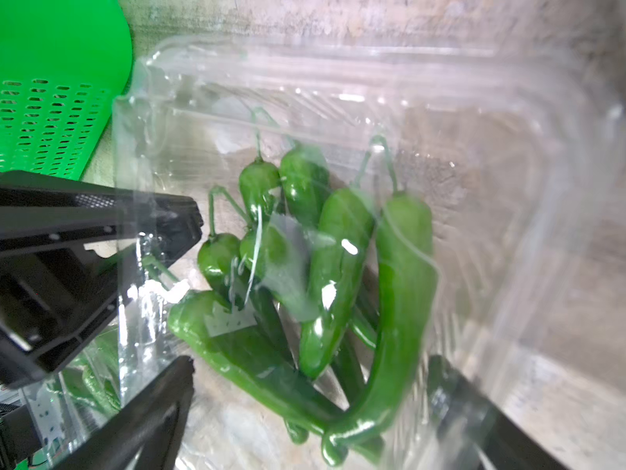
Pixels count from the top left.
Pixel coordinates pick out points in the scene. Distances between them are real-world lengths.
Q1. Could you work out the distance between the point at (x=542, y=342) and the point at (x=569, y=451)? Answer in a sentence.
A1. My estimate is 4.0 centimeters.

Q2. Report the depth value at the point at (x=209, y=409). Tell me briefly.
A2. Depth: 21.9 centimeters.

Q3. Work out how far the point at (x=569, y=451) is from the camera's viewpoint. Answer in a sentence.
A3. The camera is 10.4 centimeters from the point at (x=569, y=451).

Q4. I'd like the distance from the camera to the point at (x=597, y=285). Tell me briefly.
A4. Approximately 9.3 centimeters.

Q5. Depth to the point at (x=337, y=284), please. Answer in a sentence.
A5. The camera is 9.9 centimeters from the point at (x=337, y=284).

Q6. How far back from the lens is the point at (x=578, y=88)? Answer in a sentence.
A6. Its depth is about 8.6 centimeters.

